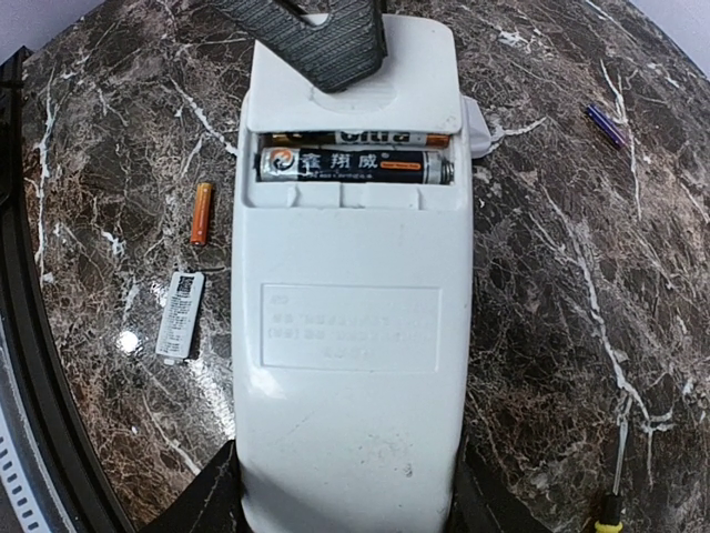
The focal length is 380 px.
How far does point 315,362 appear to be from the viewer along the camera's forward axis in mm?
77

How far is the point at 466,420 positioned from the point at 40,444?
12.11 inches

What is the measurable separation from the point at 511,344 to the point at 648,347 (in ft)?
0.36

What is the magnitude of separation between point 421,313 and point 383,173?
31 millimetres

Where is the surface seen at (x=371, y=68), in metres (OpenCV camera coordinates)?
(0.006, -0.043, 0.074)

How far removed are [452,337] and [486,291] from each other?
6.17 inches

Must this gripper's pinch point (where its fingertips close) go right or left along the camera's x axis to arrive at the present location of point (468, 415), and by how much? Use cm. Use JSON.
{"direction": "right", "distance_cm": 7.1}

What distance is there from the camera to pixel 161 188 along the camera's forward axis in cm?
25.5

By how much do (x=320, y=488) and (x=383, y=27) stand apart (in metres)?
0.10

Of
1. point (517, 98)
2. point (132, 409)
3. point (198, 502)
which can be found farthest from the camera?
point (517, 98)

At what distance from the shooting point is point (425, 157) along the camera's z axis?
80 millimetres

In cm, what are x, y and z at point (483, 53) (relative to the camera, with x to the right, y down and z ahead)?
(11.8, -18.1, 27.3)

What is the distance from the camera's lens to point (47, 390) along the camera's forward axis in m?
0.22

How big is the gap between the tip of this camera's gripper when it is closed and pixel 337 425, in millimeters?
24

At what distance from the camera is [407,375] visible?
0.250ft

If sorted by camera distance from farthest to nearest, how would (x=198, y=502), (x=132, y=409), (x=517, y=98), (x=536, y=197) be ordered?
(x=517, y=98)
(x=536, y=197)
(x=132, y=409)
(x=198, y=502)

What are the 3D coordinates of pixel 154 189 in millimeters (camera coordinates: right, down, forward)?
(-141, -58, 255)

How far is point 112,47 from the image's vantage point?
0.32m

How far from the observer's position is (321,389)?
0.253 ft

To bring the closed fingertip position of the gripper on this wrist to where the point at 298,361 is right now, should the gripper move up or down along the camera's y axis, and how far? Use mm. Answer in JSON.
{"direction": "up", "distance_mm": 32}

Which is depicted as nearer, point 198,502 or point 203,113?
point 198,502

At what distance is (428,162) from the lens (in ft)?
0.26

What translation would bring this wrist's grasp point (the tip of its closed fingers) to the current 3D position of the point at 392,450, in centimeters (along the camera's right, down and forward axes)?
(1.0, -1.2, -1.7)

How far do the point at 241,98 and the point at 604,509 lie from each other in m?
0.39

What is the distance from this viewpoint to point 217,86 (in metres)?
0.28

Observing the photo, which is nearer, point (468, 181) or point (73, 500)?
point (468, 181)

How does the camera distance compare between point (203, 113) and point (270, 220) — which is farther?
point (203, 113)
